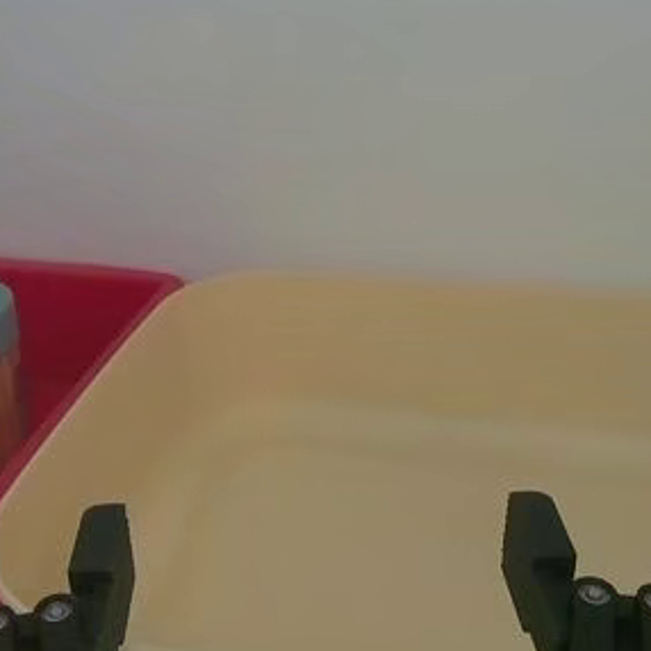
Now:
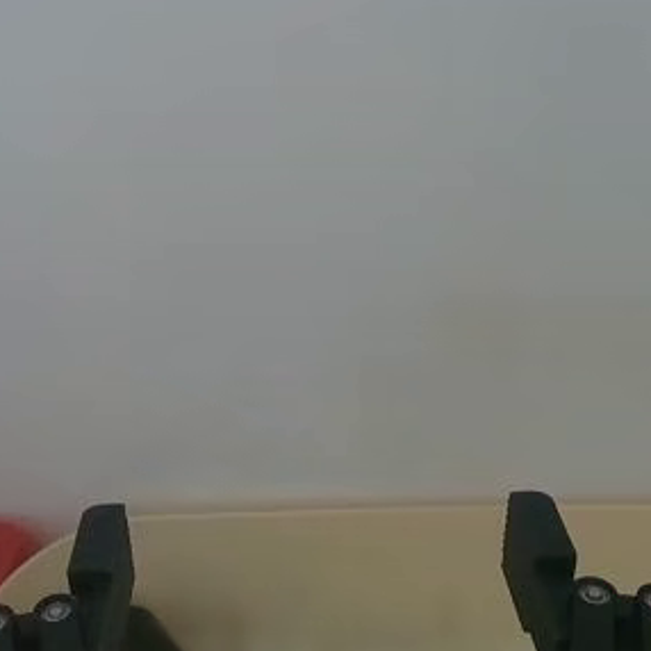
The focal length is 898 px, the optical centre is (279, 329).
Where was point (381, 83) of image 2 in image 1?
out of view
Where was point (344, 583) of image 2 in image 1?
[453, 350]
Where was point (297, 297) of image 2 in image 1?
[468, 95]
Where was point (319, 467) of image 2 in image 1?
[442, 261]
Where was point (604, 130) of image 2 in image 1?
out of view
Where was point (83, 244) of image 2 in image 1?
[306, 28]
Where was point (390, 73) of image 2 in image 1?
out of view
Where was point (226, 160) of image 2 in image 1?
out of view
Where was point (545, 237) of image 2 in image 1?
out of view
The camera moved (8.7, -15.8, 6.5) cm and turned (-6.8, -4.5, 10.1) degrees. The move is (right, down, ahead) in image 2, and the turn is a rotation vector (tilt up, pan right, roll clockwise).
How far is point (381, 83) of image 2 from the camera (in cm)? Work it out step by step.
Same point in image 1: out of view, so can't triangulate
Depth by eye ≈ 26.7 cm
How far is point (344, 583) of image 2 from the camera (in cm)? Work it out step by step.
Same point in image 1: (453, 350)
Lens distortion: small
Corrected for the turn = (453, 350) rotated by (6.8, 4.5, -10.1) degrees = (520, 205)
Shift in y = 205 - 583 = -378 px
Pixels from centre = 205 - 329 = -124 px
Depth = (focal length * move down - pixels from centre * move ahead) / shift = (898 * (-15.8) - (-124) * 6.5) / (-378) = (-14188.4 - (-806)) / (-378) = -13382.4 / (-378) = 35.4 cm
